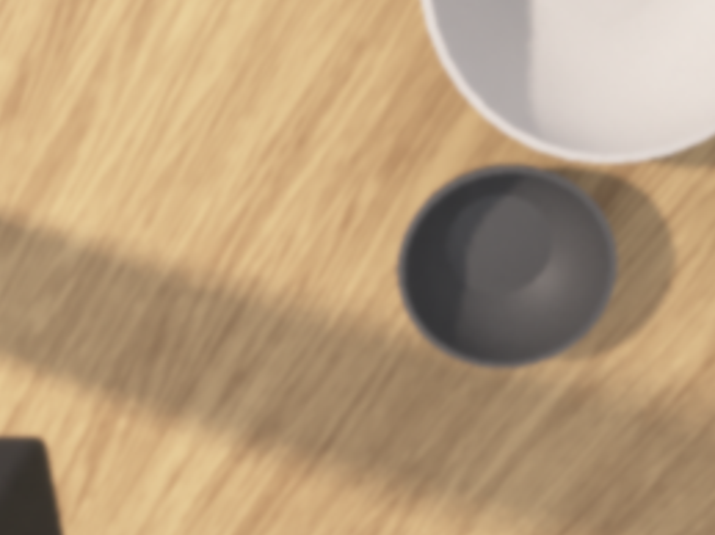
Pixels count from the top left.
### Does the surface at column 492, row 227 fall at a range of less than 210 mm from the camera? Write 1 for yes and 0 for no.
0

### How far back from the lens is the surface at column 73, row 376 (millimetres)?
427 mm.

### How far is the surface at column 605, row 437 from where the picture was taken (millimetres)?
424 mm.

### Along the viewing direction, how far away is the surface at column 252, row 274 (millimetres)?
402 mm.

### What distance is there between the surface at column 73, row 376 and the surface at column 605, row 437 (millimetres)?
260 mm.

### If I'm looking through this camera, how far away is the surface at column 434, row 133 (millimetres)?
372 mm.

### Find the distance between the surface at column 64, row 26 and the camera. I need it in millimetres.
364 mm.

